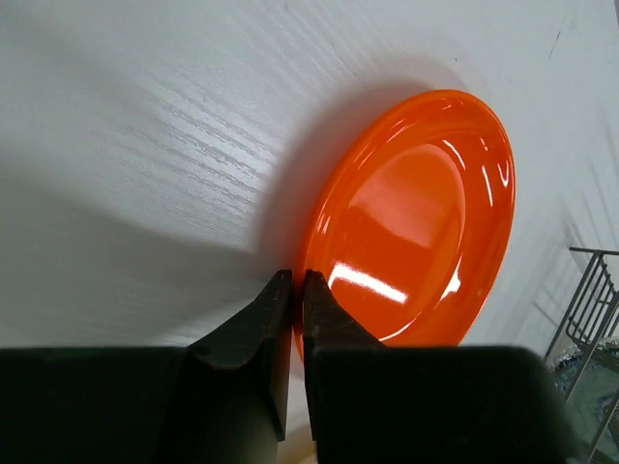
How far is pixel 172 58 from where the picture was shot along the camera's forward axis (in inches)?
4.09

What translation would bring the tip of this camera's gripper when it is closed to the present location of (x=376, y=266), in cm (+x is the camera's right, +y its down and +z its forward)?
(3.6, -0.3, 2.8)

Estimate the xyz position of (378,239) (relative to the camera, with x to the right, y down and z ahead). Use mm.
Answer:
(30, 1, 172)

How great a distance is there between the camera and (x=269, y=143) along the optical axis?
0.423 feet

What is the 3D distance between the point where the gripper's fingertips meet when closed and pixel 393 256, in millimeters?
56

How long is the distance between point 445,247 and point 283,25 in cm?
14.0

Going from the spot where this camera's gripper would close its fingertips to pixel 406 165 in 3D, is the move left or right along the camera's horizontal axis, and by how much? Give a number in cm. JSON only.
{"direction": "right", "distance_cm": 4.8}

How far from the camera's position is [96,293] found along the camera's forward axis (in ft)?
0.36

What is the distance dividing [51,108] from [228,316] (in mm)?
85

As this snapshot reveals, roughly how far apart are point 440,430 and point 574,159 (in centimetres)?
33.0

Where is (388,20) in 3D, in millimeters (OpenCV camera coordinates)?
(29, -83, 143)

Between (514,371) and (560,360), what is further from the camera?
(560,360)

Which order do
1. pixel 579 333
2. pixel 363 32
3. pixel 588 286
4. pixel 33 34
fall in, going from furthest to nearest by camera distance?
pixel 579 333, pixel 588 286, pixel 363 32, pixel 33 34

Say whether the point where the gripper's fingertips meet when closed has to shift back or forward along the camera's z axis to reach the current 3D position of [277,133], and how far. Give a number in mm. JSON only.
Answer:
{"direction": "back", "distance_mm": 20}

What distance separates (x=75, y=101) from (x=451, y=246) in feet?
0.60

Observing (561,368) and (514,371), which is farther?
(561,368)

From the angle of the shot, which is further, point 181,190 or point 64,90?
point 181,190

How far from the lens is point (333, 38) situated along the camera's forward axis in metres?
0.13

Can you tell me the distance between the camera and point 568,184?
0.29 m

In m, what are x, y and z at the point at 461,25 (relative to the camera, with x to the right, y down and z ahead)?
(0.067, -0.095, 0.168)

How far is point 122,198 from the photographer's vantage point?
0.11 metres

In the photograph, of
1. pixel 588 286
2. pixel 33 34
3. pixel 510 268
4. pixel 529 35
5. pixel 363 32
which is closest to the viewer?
pixel 33 34

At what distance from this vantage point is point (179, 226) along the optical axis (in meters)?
0.12

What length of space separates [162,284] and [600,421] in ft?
1.54

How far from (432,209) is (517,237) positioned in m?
0.12

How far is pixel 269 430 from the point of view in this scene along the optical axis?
7.7cm

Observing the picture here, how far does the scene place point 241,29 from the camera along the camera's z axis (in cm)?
11.2
